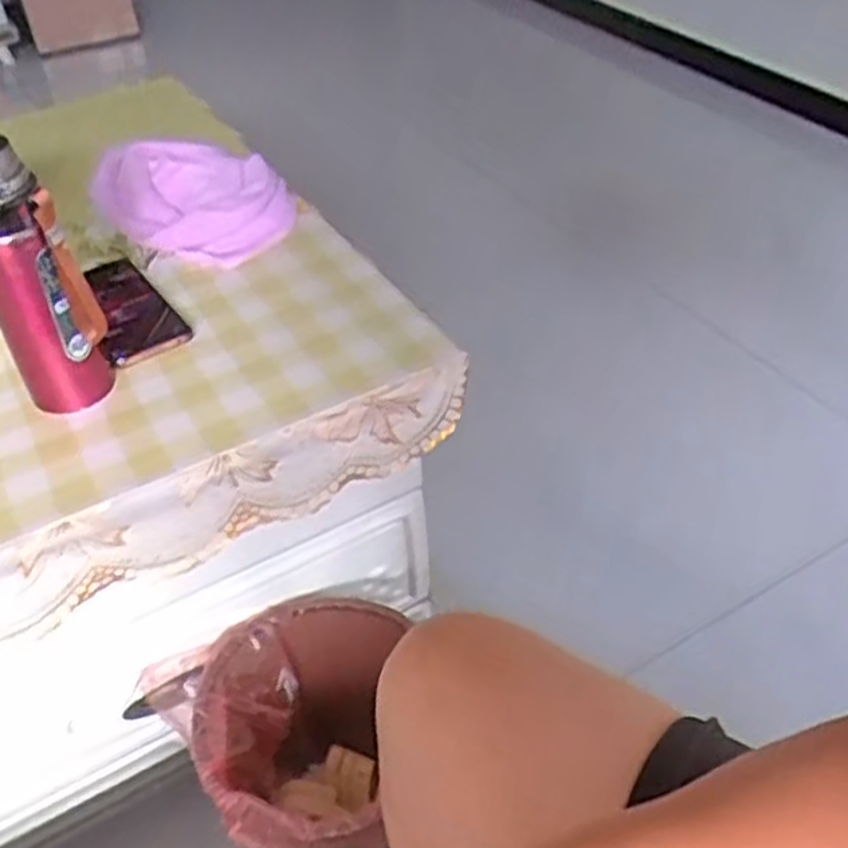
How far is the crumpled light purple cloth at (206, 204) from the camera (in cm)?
94.2
